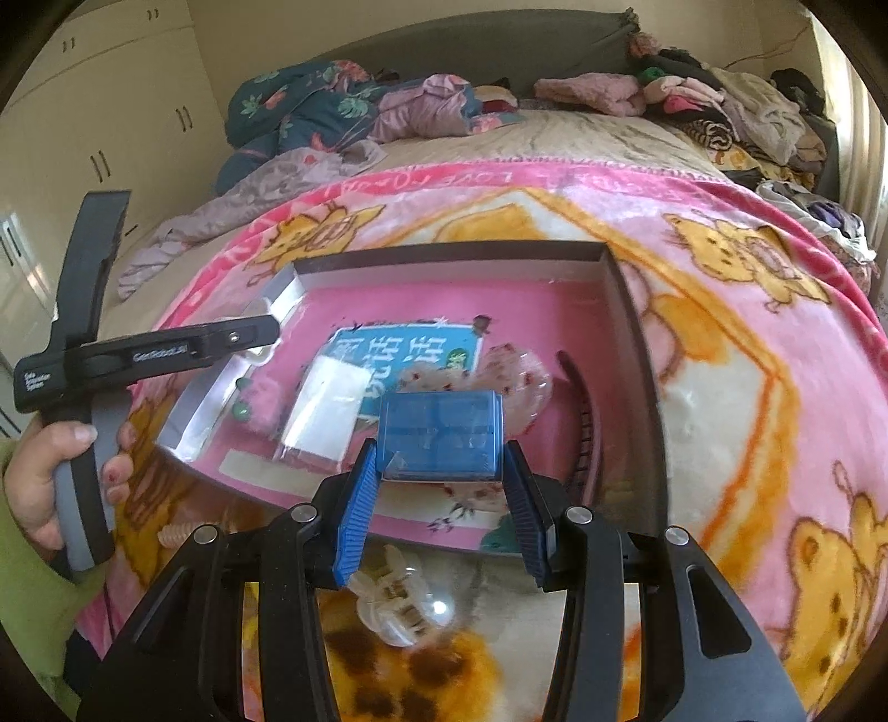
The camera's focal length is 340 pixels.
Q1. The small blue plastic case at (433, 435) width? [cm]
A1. 4.1 centimeters

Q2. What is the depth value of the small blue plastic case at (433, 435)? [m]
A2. 0.107 meters

